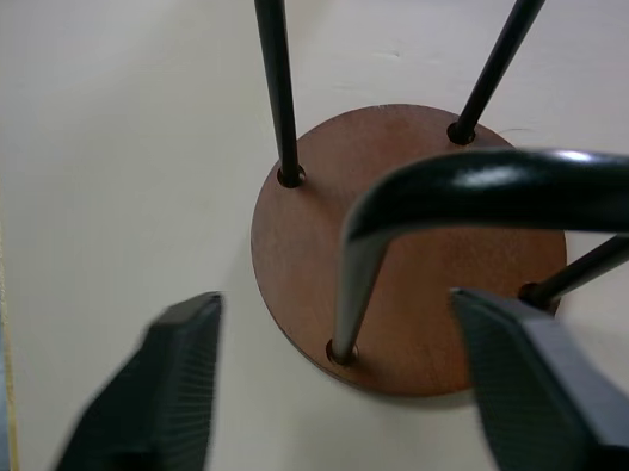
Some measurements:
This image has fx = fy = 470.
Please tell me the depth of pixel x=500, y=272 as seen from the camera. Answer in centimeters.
Approximately 15.8 cm.

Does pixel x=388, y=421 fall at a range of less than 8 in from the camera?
Yep.

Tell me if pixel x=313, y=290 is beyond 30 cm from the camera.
Nope.

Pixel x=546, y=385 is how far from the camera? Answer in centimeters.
I'd estimate 6.6 cm.

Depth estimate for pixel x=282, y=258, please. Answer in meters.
0.160 m.

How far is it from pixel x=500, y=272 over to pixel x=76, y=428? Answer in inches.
About 5.3 in.

